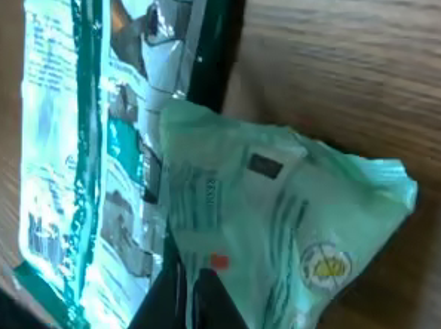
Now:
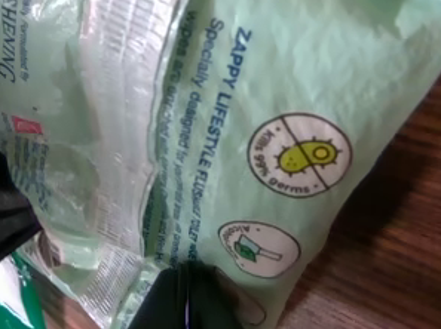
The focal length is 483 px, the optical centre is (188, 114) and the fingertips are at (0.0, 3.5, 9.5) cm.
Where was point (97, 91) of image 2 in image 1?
[248, 233]
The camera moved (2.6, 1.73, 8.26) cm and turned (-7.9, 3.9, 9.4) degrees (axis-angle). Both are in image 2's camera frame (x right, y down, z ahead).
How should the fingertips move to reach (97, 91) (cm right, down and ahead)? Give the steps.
Same point in image 1: (248, 233)
Lens distortion: small
Without the rotation = (248, 233) rotated by (7.9, -3.9, -9.4) degrees = (227, 156)
Disparity in x = 227 - 97 = 130 px
Pixels from centre = 227 - 188 = 39 px
Depth = (focal length * move right - pixels from centre * move ahead) / disparity = (483 * 2.6 - 39 * 8.26) / 130 = (1255.8 - 322.14) / 130 = 933.66 / 130 = 7.2 cm
Right of the camera = (x - centre x) * depth / focal length = (97 - 188) * 7.2 / 483 = -1.4 cm
Down from the camera = (y - centre y) * depth / focal length = (91 - 114) * 7.2 / 483 = -0.3 cm
Offset = (right, down, depth) - fingertips = (-1.4, -0.3, 7.2) - (0.0, 3.5, 9.5) = (-1.4, -3.8, -2.3) cm
Between the fingers? no
